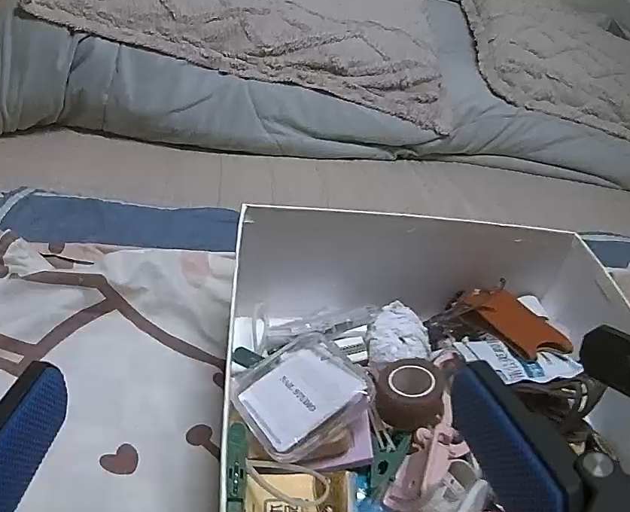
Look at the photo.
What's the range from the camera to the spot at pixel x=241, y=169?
Around 608mm.
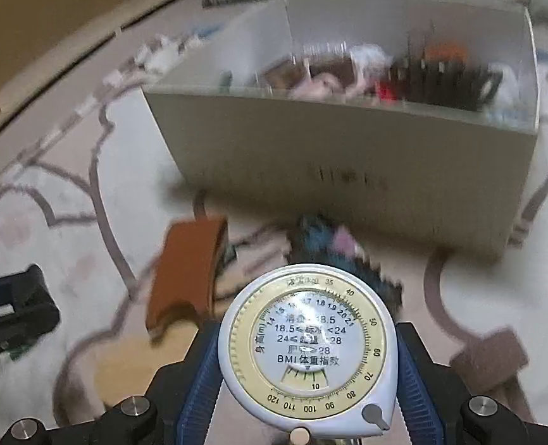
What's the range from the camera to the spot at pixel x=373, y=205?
Around 281mm.
